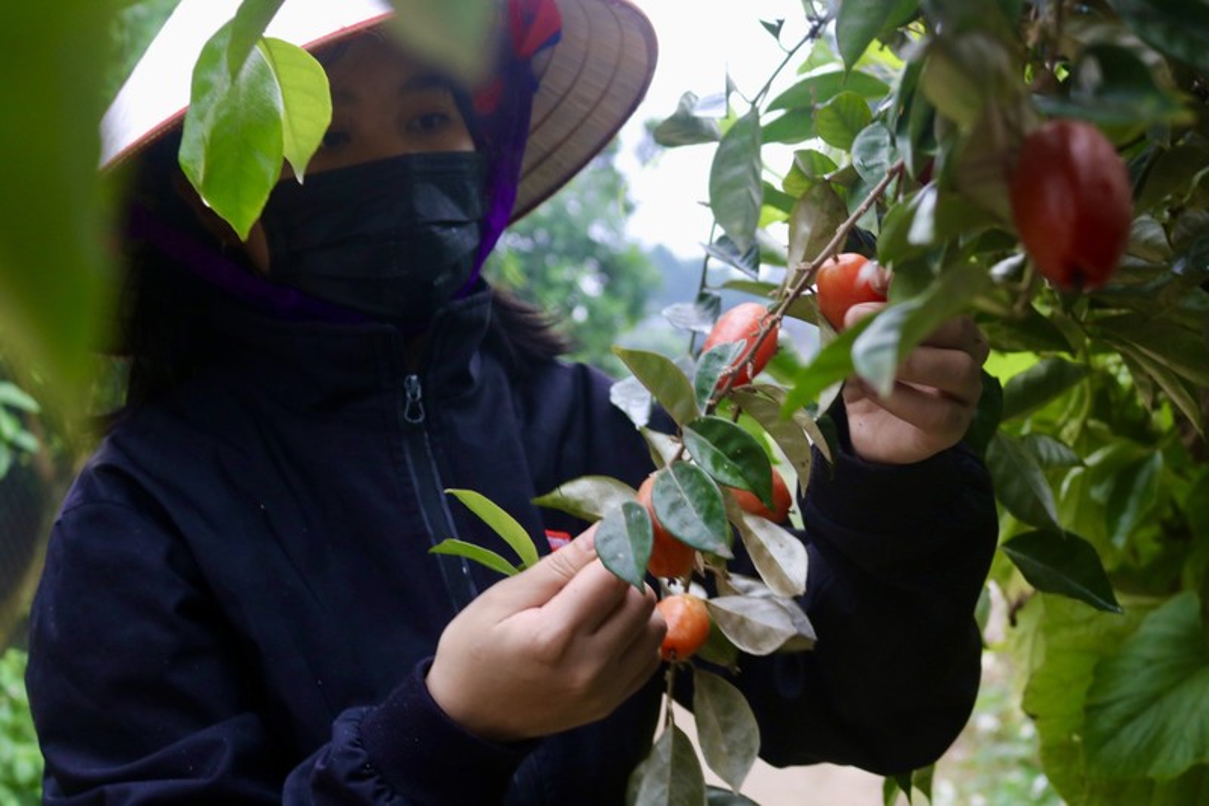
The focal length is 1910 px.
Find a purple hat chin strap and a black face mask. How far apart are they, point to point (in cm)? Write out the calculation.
Purple hat chin strap: pixel (233, 274), depth ≈ 125.3 cm
Black face mask: pixel (381, 233), depth ≈ 122.8 cm
Gap across the image ≈ 10.3 cm
Depth gap = 125.3 - 122.8 = 2.5 cm
Total distance = sqrt(gap across the image^2 + depth gap^2) = sqrt(10.3^2 + 2.5^2) = 10.6 cm
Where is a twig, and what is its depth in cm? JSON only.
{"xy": [806, 282], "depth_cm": 88.6}
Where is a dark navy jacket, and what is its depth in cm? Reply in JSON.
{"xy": [345, 596], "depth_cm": 121.8}
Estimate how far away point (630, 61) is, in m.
1.378
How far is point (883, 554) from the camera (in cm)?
104.6
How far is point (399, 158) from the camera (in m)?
1.232
